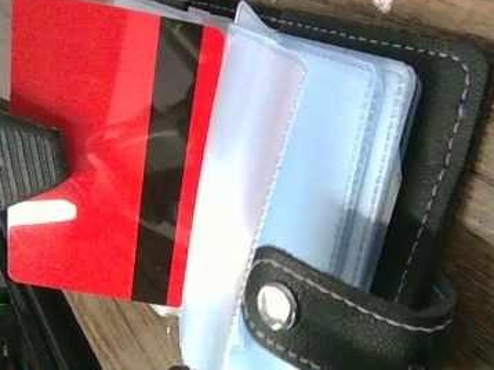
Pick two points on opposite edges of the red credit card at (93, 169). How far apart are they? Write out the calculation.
True span ≈ 8.3 cm
Edge pixels: (73, 289), (120, 9)
Apparent span = √((120 − 73)² + (289 − 9)²) = 284 px
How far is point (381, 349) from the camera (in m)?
0.091
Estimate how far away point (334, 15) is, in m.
0.123
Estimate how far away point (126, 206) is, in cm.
15.4
